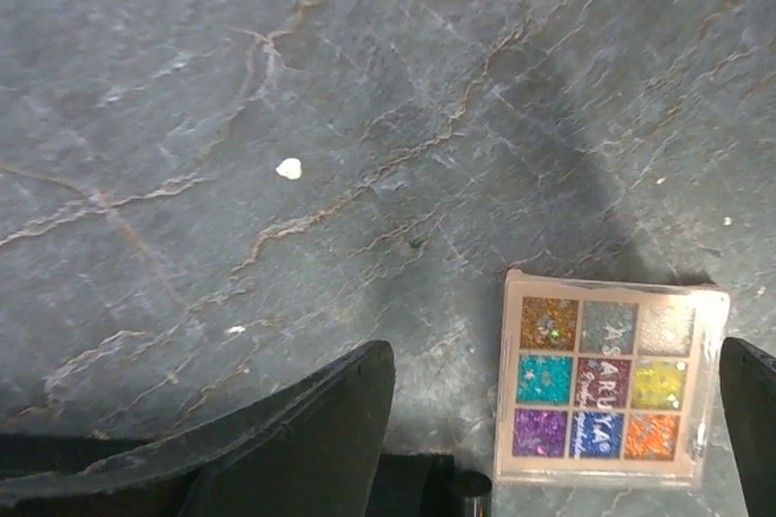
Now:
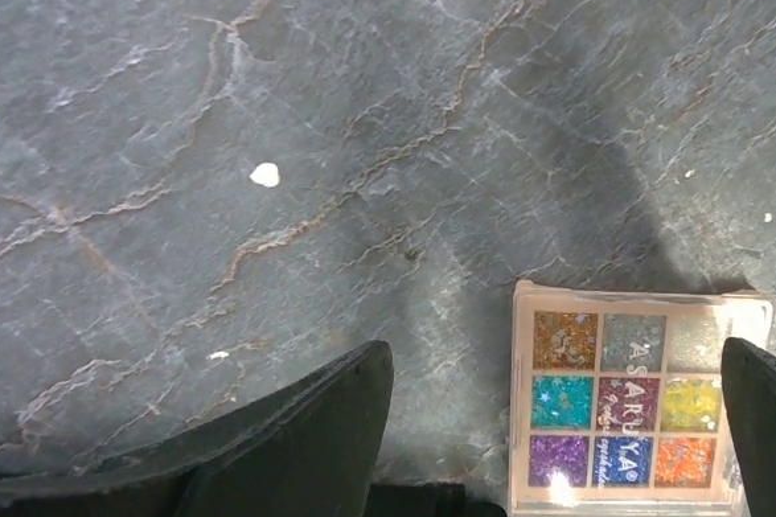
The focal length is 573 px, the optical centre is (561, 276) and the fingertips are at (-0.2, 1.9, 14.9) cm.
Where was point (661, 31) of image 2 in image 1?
[639, 58]
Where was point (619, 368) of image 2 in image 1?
[595, 349]
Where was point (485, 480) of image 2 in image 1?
[473, 452]
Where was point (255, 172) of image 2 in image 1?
[281, 166]
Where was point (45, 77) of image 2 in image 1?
[99, 76]
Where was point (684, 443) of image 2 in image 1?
[651, 420]
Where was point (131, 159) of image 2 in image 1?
[170, 150]
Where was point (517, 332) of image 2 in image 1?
[507, 315]
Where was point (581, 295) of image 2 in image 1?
[564, 282]
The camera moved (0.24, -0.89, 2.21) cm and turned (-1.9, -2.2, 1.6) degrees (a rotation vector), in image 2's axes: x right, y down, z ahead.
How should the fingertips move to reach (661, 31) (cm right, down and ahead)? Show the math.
Same point in image 1: (639, 58)
Lens distortion: small
Without the rotation = (639, 58) rotated by (1.9, 2.2, -1.6) degrees = (656, 32)
Parallax in x = 656 - 661 = -5 px, too small to triangulate
Depth by eye: about 14.4 cm
Right of the camera = (x - centre x) * depth / focal length = (661 - 561) * 14.4 / 573 = 2.5 cm
Down from the camera = (y - centre y) * depth / focal length = (31 - 276) * 14.4 / 573 = -6.2 cm
Offset = (right, down, depth) - fingertips = (2.5, -6.2, 14.4) - (-0.2, 1.9, 14.9) = (2.7, -8.1, -0.5) cm
Between the fingers? no
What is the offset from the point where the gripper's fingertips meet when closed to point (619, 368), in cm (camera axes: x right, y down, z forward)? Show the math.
Same point in image 1: (595, 349)
Lens distortion: small
Without the rotation = (595, 349) rotated by (1.9, 2.2, -1.6) degrees = (619, 329)
Parallax in y = 329 - 368 = -39 px
Pixels from centre = 329 - 276 = 53 px
Depth = (focal length * move down - pixels from centre * move ahead) / parallax = (573 * (-0.89) - 53 * 2.21) / (-39) = (-509.97 - 117.13) / (-39) = -627.1 / (-39) = 16.1 cm
Right of the camera = (x - centre x) * depth / focal length = (619 - 561) * 16.1 / 573 = 1.6 cm
Down from the camera = (y - centre y) * depth / focal length = (368 - 276) * 16.1 / 573 = 2.6 cm
Offset = (right, down, depth) - fingertips = (1.6, 2.6, 16.1) - (-0.2, 1.9, 14.9) = (1.8, 0.7, 1.2) cm
Between the fingers? maybe
